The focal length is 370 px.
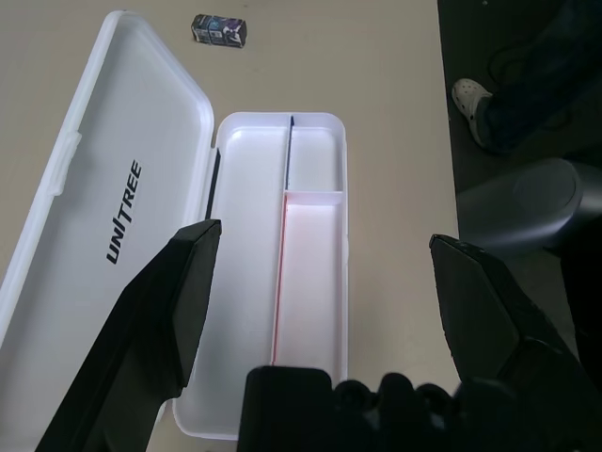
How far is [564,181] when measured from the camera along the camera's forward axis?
1.165 ft

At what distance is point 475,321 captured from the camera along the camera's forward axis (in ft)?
0.299

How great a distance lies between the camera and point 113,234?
17.5 cm

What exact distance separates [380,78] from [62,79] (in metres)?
0.256

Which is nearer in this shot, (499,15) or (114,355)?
(114,355)

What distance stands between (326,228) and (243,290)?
0.206 ft

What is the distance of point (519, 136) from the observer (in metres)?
1.094

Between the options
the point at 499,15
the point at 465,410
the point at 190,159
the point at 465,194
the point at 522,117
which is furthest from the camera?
the point at 499,15

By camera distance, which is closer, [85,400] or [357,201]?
[85,400]

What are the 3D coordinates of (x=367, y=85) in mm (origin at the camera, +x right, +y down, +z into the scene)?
(51, -107, 277)

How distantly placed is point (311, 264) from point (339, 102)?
0.417 ft

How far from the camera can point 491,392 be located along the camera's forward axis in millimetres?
60

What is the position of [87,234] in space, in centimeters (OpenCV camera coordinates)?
(-9.3, 0.3, 16.1)

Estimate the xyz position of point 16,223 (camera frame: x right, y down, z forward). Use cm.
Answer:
(-18.9, -0.3, 24.6)

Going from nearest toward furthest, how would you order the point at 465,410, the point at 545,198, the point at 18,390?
the point at 465,410 < the point at 18,390 < the point at 545,198

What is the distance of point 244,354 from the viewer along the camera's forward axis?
200 millimetres

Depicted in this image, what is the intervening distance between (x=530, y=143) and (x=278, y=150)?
121.7cm

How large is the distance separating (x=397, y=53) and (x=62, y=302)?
277mm

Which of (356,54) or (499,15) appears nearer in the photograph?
(356,54)

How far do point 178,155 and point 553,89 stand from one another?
1015 mm

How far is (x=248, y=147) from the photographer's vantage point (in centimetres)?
25.7

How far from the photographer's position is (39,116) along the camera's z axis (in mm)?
286

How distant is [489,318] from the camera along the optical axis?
0.085 metres
